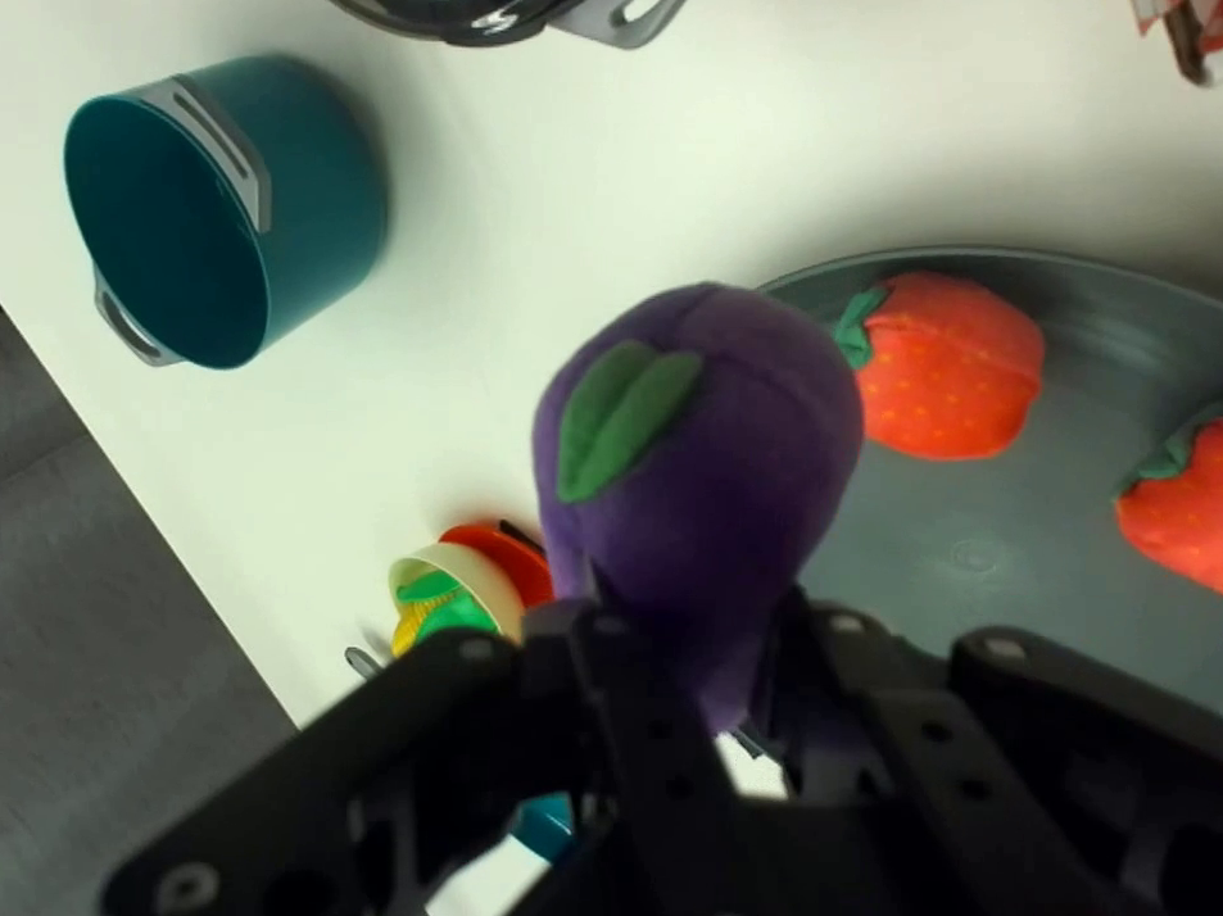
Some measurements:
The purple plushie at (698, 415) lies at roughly 12.9 cm from the camera.
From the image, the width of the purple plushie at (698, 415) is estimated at 4.5 cm.
